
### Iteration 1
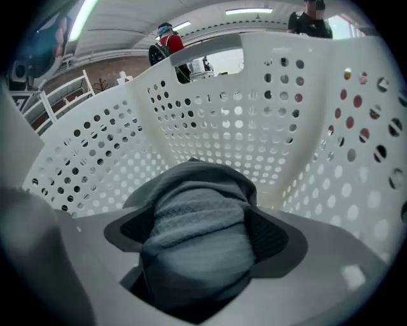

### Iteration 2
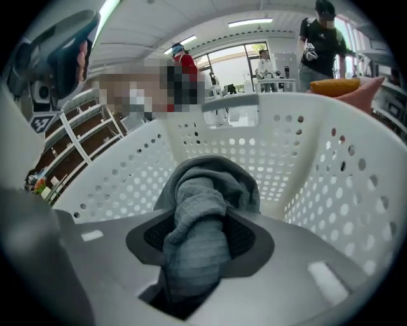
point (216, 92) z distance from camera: 1.64 m
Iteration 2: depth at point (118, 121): 2.12 m
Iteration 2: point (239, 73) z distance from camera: 3.24 m
